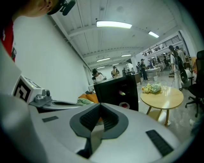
Need depth of the point at x=103, y=93 from the camera.
Answer:
48.1 cm
In this photo, does the point at x=81, y=51 lie less than 440 cm from the point the shot was taken from? Yes or no?
Answer:
Yes
In this picture, how far from the camera is the black fridge at pixel x=112, y=87?
Answer:
49.9 cm
Determine whether the point at x=100, y=101 is positioned at a distance of less than 70 cm from the camera. Yes or no?
Answer:
Yes
Tell me whether the point at x=134, y=86 is closer to the camera than the point at x=93, y=53. Yes or no?
Answer:
Yes
Which is farther away in this picture, the point at x=63, y=66 or the point at x=125, y=45?
Answer:
The point at x=125, y=45
